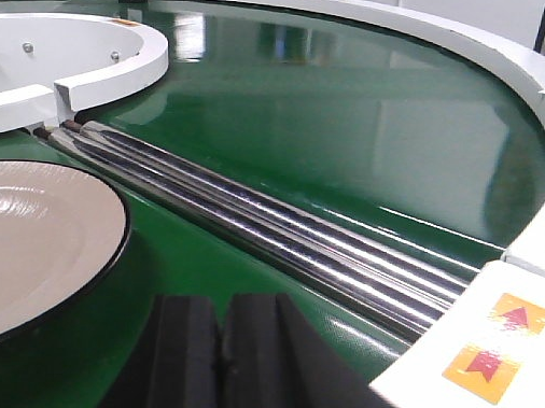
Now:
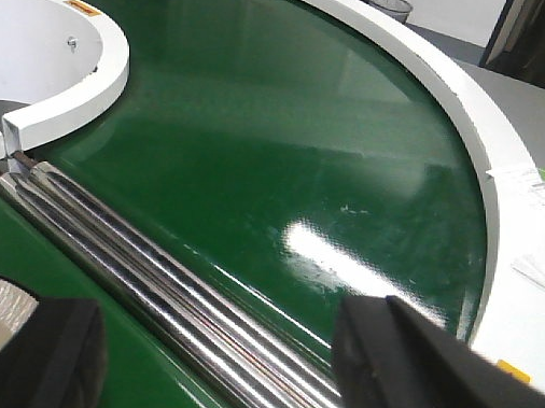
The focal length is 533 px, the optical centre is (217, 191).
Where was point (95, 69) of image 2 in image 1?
[137, 53]
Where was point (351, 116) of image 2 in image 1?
[391, 79]
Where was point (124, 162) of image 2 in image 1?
[169, 118]
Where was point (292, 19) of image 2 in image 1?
[322, 26]
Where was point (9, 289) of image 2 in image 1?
[65, 168]
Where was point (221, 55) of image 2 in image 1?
[256, 51]
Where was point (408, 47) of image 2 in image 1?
[440, 27]
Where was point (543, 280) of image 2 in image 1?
out of view
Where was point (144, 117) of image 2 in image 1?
[186, 91]
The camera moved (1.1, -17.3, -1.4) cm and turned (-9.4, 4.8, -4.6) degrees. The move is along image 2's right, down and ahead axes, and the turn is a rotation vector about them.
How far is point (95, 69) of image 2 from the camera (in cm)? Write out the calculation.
Match in image 1: (137, 53)
Lens distortion: small
With the camera's turn undone = (137, 53) rotated by (9.4, -4.8, 4.6) degrees = (100, -57)
Parallax in y = -57 - 69 = -126 px
Pixels from centre = -57 - 191 = -248 px
Depth = (focal length * move down - pixels from centre * move ahead) / parallax = (533 * (-17.3) - (-248) * (-1.4)) / (-126) = (-9220.9 - 347.2) / (-126) = -9568.1 / (-126) = 75.9 cm
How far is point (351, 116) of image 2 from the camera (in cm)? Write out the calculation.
Match in image 1: (391, 79)
Lens distortion: small
With the camera's turn undone = (391, 79) rotated by (9.4, -4.8, 4.6) degrees = (362, 1)
Parallax in y = 1 - 116 = -115 px
Pixels from centre = 1 - 191 = -190 px
Depth = (focal length * move down - pixels from centre * move ahead) / parallax = (533 * (-17.3) - (-190) * (-1.4)) / (-115) = (-9220.9 - 266) / (-115) = -9486.9 / (-115) = 82.5 cm
